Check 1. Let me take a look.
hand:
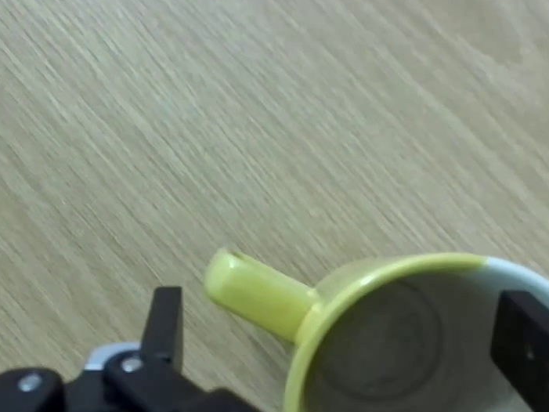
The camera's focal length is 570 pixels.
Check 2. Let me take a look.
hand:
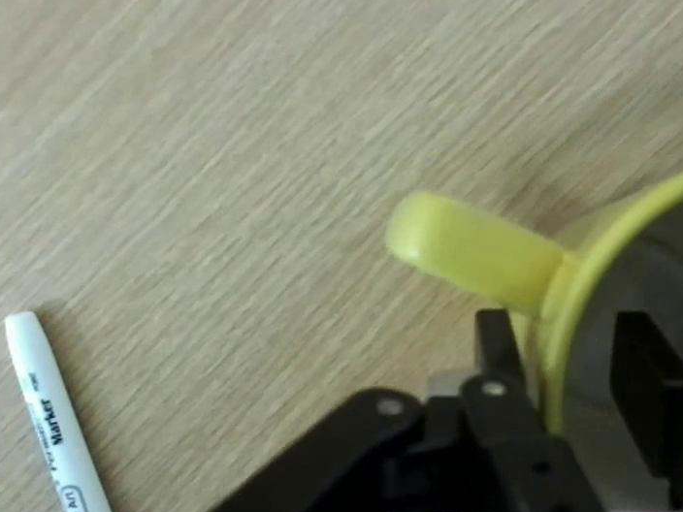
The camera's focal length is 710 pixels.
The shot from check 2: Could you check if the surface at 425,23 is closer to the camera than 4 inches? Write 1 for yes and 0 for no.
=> 0
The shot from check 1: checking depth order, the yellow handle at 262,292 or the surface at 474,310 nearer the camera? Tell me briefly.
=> the yellow handle at 262,292
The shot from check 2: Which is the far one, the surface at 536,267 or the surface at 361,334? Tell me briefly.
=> Looks like the surface at 361,334.
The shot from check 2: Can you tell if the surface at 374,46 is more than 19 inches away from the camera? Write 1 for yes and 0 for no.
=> 0
